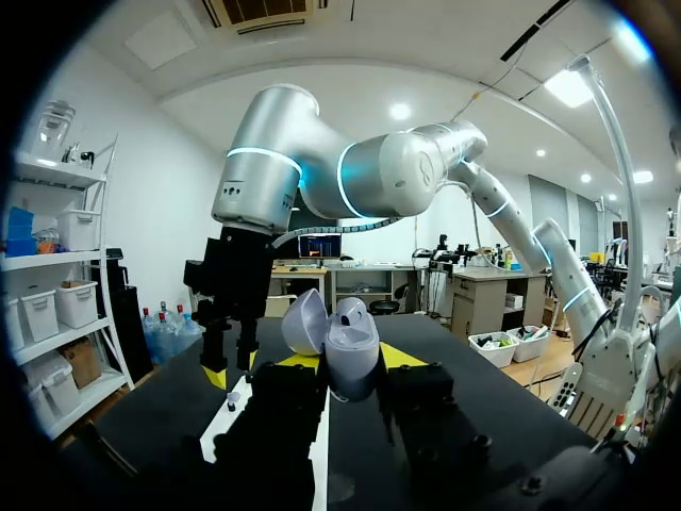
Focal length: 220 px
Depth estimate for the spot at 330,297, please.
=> approximately 2.70 meters
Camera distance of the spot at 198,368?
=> approximately 0.33 meters
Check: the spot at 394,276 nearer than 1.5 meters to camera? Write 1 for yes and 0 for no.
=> 0
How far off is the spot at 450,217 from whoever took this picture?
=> approximately 2.98 meters
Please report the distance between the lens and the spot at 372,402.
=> approximately 0.29 meters
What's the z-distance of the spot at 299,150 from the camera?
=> approximately 0.23 meters
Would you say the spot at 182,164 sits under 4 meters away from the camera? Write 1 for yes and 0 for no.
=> 1
